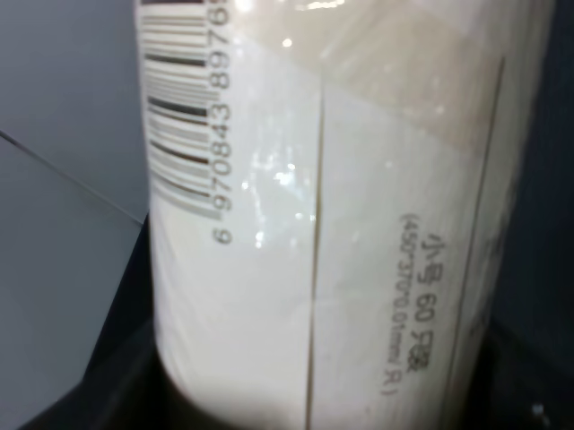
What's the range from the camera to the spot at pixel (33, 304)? 52.5 centimeters.
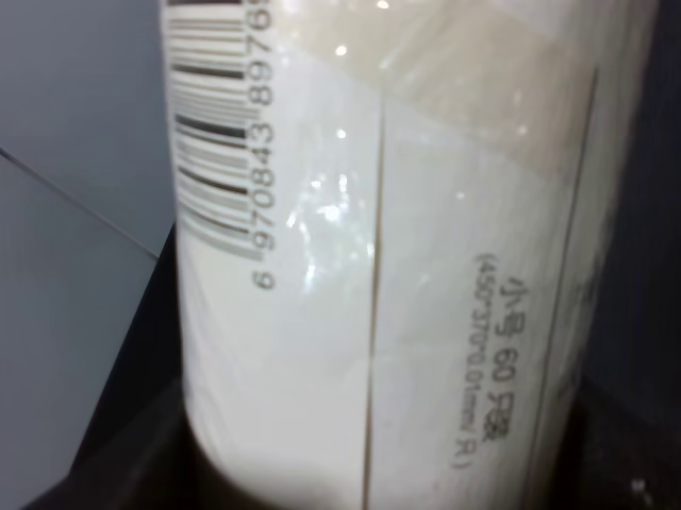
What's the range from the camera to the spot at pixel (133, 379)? 54.7 centimeters.
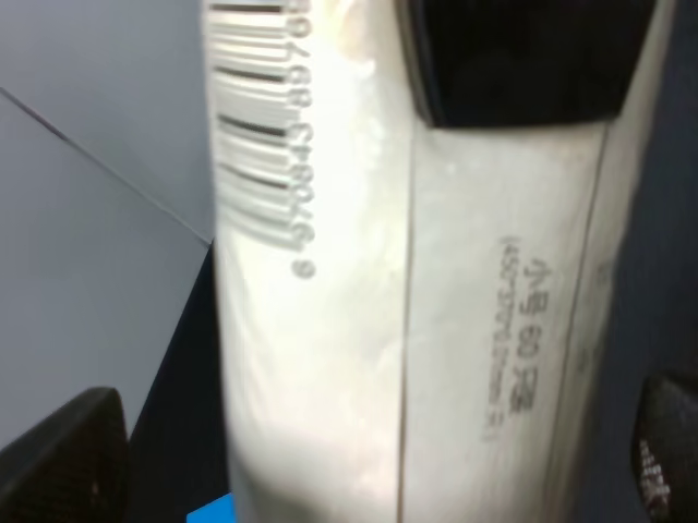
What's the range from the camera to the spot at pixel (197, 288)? 59.0 centimeters.
